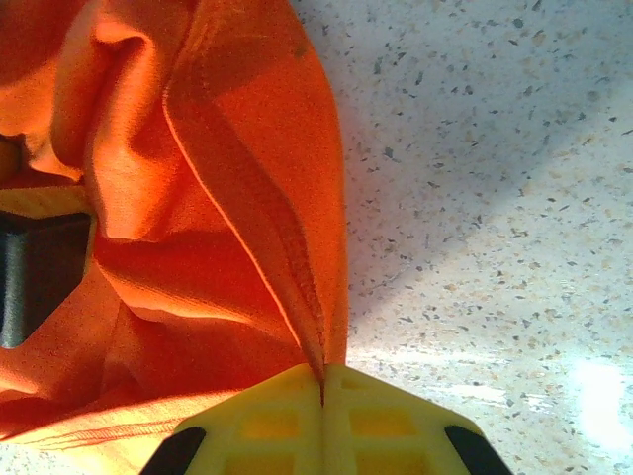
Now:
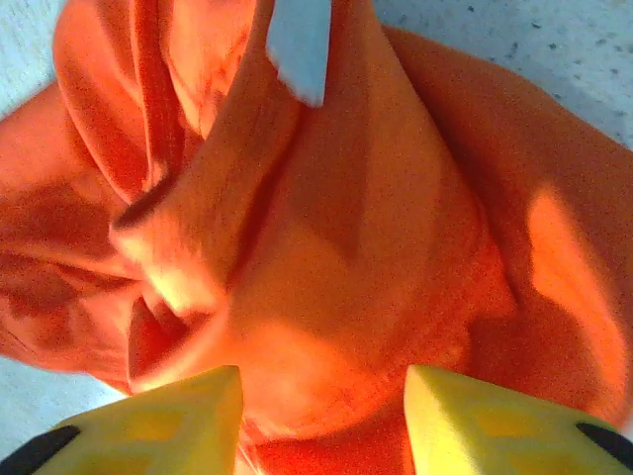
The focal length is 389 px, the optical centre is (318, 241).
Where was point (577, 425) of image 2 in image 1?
on the gripper
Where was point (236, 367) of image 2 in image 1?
moved
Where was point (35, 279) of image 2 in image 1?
out of view
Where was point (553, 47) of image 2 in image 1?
out of view
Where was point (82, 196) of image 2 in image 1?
out of view
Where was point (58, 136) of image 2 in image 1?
out of view
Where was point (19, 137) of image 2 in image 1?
out of view
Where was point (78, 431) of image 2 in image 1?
on the gripper
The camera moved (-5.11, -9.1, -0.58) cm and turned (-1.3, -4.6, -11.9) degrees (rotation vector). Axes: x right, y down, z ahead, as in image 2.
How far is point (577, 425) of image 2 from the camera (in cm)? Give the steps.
Same point in image 1: it moves with the camera, so can't triangulate
Estimated depth ≈ 6.2 cm
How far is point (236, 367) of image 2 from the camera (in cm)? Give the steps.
Same point in image 1: it moved, so can't triangulate
Estimated depth ≈ 9.0 cm
